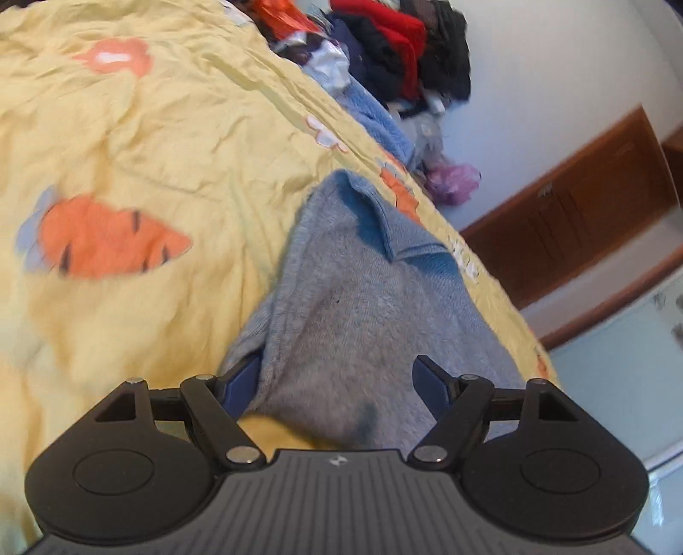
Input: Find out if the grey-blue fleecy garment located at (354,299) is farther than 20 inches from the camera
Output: No.
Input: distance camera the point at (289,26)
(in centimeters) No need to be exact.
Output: 55 centimeters.
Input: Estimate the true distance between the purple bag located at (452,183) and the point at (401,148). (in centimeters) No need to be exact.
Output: 128 centimeters.
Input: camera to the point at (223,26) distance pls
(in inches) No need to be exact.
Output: 12 inches.
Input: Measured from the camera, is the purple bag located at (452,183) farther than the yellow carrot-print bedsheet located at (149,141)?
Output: Yes.
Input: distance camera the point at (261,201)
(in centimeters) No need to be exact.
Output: 22 centimeters.
